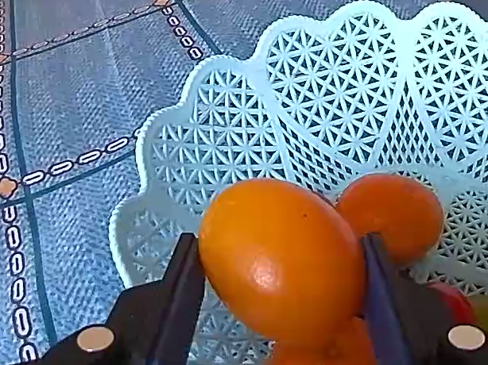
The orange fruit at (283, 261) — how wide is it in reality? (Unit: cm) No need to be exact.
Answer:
4 cm
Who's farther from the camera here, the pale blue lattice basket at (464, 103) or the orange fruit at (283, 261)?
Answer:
The pale blue lattice basket
